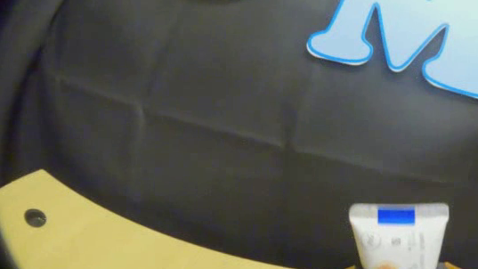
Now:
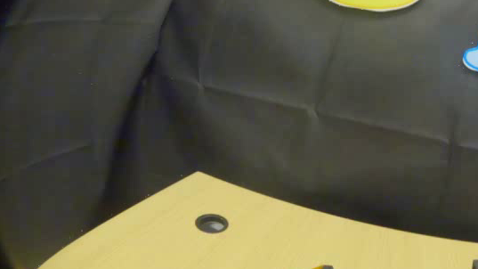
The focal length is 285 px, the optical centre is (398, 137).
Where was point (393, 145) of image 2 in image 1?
[218, 150]
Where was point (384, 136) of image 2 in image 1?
[207, 139]
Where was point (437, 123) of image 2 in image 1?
[268, 122]
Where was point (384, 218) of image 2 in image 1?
[218, 241]
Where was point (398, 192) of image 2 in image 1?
[227, 209]
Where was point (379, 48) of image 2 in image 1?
[213, 34]
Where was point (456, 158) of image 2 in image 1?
[292, 166]
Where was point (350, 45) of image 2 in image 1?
[185, 32]
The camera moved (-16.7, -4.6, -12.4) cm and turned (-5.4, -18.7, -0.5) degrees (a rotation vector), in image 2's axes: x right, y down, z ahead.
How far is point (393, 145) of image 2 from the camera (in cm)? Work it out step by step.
Same point in image 1: (218, 150)
Lens distortion: too large to triangulate
Depth ≈ 68.8 cm
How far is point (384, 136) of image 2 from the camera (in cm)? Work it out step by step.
Same point in image 1: (207, 139)
Lens distortion: too large to triangulate
Depth ≈ 68.6 cm
